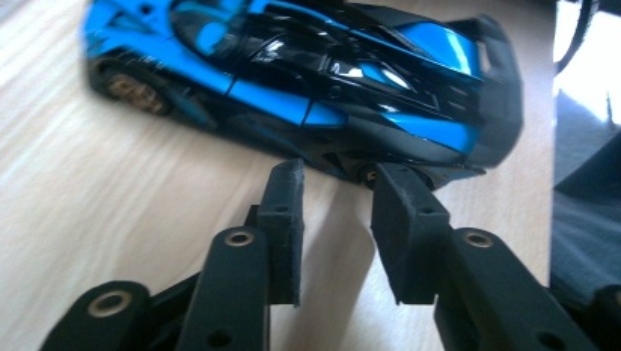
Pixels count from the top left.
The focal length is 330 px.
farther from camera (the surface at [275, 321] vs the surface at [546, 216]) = the surface at [546, 216]
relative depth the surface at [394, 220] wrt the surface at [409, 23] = -27 mm
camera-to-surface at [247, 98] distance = 95 mm
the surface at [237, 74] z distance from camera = 95 mm
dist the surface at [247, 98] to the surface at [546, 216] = 121 mm
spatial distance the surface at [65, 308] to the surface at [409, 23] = 133 mm
